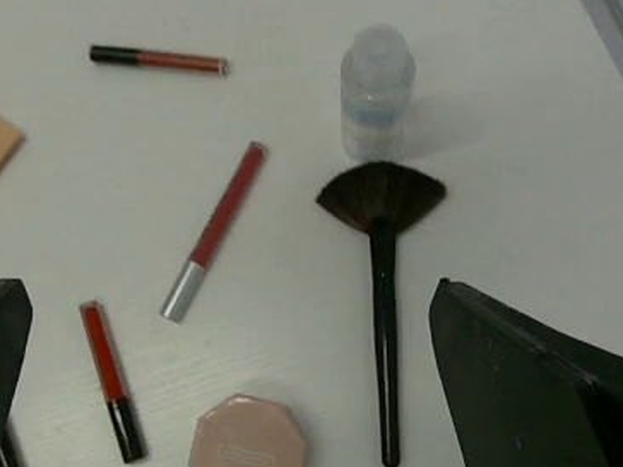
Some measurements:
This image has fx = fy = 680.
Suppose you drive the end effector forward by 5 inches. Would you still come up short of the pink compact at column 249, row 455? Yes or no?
No
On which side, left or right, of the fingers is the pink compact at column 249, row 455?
Right
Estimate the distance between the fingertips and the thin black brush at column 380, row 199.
11.8 inches
